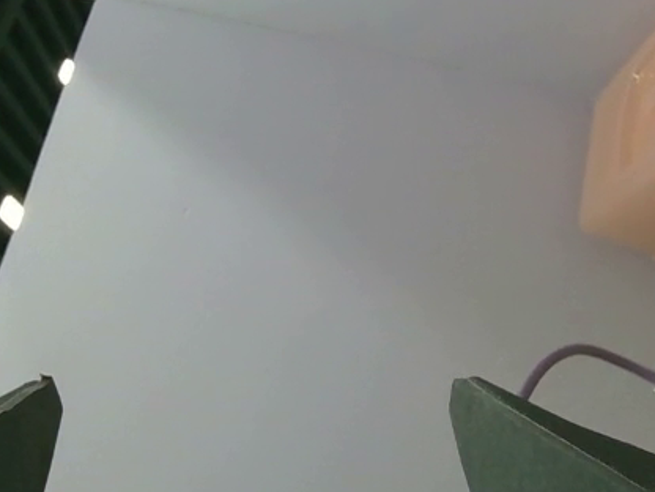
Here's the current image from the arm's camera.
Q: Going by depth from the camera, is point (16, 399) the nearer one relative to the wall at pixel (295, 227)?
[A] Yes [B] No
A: [A]
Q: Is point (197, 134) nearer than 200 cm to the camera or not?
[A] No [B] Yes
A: [B]
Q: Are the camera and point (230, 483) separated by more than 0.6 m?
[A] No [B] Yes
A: [B]
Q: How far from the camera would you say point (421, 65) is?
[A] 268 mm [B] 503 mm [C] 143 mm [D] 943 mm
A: [D]
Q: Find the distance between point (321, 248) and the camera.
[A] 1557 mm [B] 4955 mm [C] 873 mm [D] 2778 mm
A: [C]
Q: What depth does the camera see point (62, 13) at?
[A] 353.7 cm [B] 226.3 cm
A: [A]
